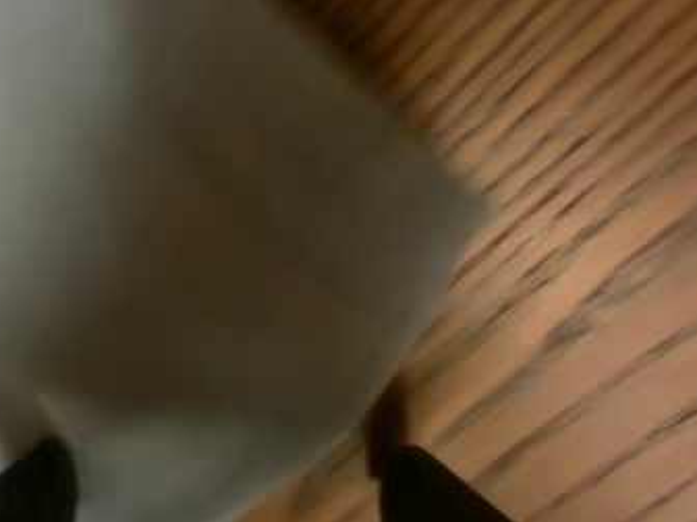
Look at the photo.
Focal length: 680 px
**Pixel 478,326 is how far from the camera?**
9.4 cm

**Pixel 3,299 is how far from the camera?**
8.4 cm

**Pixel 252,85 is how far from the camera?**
7.5 cm

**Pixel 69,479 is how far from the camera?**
9.0 cm

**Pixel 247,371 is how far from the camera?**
9.3 cm

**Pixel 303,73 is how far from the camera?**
7.5 cm

